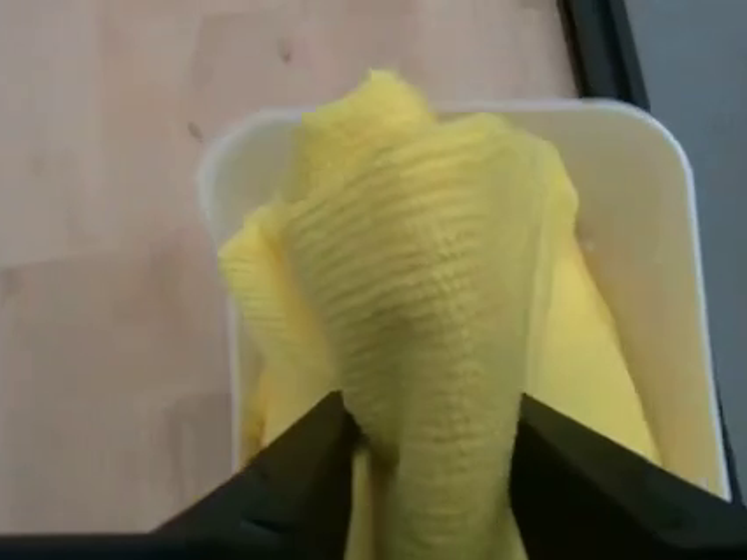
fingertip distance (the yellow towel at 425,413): 2.3 centimeters
